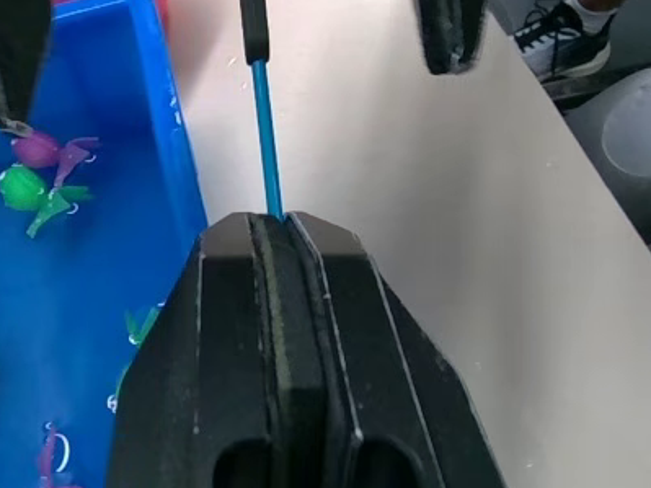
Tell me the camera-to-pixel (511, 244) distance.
11.7 inches

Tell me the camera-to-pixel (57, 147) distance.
10.8 inches

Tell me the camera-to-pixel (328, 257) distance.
2.9 inches

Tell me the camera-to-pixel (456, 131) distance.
12.9 inches

